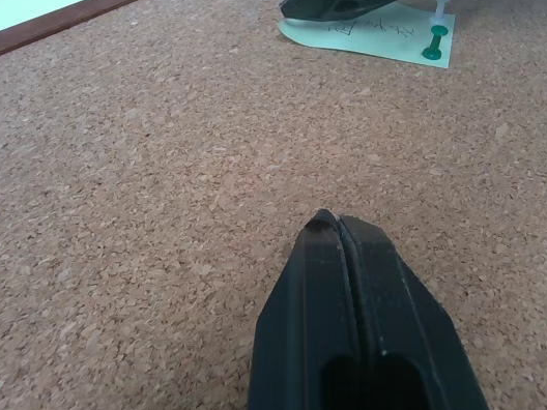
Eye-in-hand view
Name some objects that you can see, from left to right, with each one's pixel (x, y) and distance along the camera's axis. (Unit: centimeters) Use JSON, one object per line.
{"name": "green sticky note", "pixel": [397, 31], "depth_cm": 18.2}
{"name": "green push pin", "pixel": [433, 52], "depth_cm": 16.8}

